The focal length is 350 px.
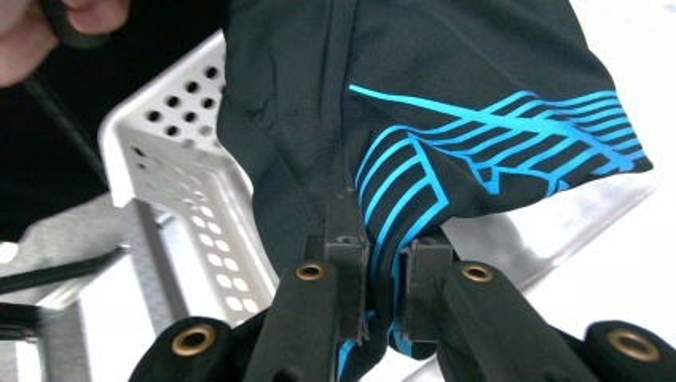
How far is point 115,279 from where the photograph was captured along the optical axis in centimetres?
25.9

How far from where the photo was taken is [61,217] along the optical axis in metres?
1.281

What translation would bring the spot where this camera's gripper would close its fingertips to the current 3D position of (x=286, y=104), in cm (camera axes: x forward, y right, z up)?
(2.1, -2.9, 4.0)

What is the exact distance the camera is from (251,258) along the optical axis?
0.742ft

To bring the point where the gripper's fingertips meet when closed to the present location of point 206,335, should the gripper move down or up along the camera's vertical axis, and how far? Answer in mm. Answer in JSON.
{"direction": "down", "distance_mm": 17}

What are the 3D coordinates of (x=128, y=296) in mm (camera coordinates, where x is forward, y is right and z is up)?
(250, -152, -77)

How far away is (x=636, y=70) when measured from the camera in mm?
203

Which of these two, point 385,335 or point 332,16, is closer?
point 385,335

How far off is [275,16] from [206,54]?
0.061m

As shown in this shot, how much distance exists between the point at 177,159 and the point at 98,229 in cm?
121.4

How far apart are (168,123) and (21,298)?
1364 mm

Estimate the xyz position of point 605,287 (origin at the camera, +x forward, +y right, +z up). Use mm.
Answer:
(171, 133, -48)

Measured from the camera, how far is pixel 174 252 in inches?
9.92

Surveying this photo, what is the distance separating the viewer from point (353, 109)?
120 millimetres

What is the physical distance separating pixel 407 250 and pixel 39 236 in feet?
5.423

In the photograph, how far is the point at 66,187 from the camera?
39.45 inches

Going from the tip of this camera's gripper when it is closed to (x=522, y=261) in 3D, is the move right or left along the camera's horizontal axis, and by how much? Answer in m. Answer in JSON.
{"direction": "right", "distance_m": 0.091}

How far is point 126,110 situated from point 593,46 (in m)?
0.290

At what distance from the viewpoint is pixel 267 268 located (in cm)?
22.4

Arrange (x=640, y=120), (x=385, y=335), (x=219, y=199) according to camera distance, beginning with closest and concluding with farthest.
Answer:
(x=385, y=335), (x=640, y=120), (x=219, y=199)

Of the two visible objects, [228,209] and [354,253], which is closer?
[354,253]

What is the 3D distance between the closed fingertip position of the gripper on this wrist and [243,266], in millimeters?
132

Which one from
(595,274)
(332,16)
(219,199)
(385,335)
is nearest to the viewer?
(385,335)

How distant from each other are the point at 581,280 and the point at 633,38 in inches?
5.61

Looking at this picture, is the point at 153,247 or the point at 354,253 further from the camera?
the point at 153,247

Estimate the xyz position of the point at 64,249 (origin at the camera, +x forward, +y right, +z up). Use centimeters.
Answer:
(120.9, -96.0, -20.6)

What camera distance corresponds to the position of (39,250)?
4.097ft
